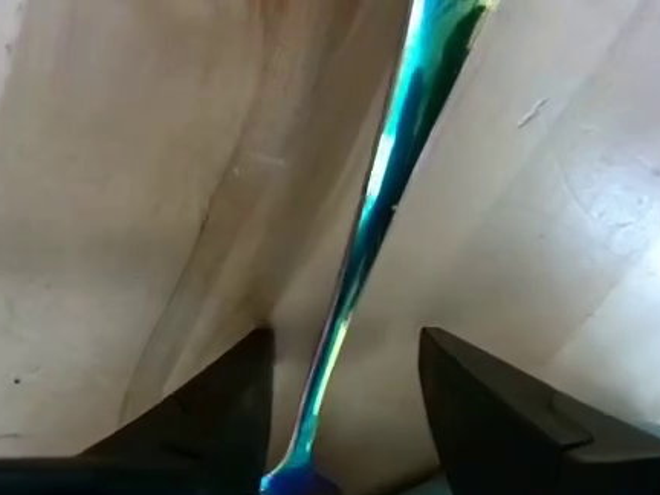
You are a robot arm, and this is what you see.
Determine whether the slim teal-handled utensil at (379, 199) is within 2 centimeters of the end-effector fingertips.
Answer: no
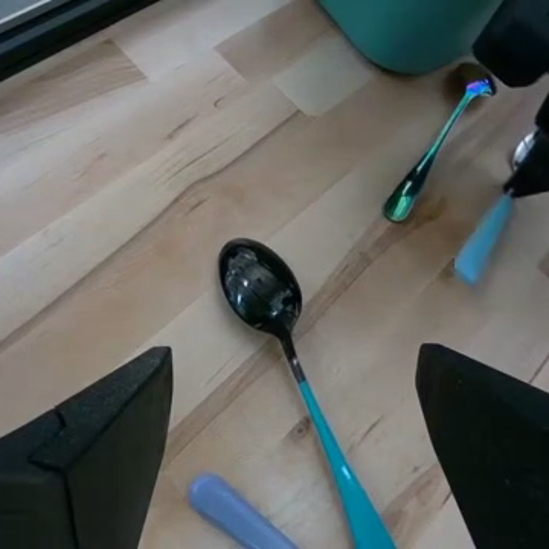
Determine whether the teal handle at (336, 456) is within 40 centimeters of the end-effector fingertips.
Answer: yes
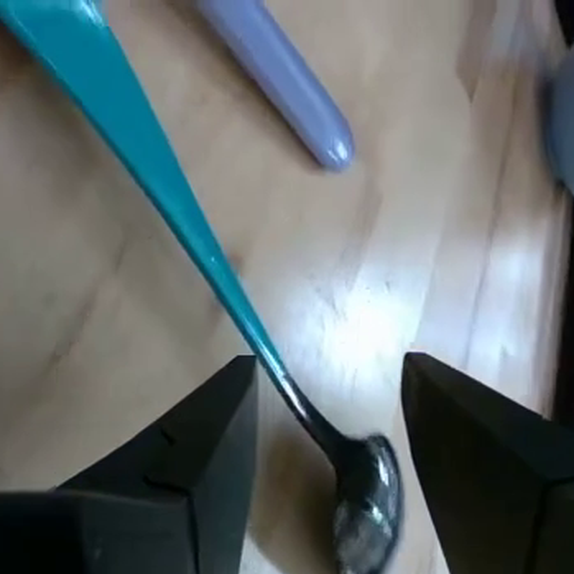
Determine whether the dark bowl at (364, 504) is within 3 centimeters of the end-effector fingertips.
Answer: no
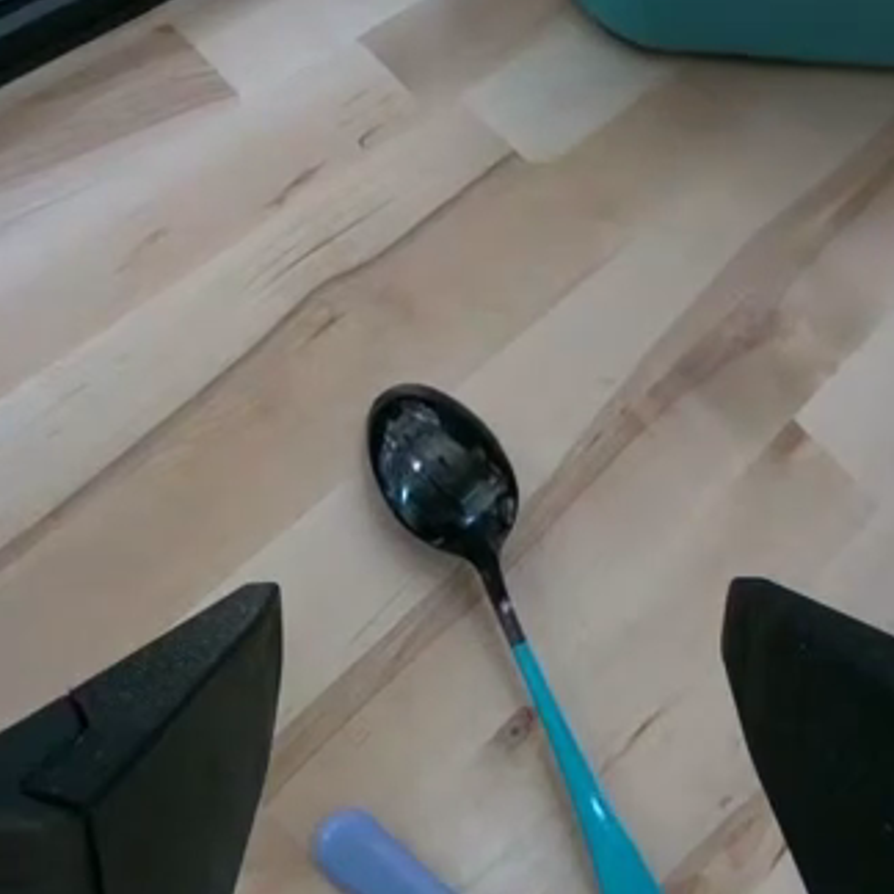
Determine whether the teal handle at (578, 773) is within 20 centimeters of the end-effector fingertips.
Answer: yes
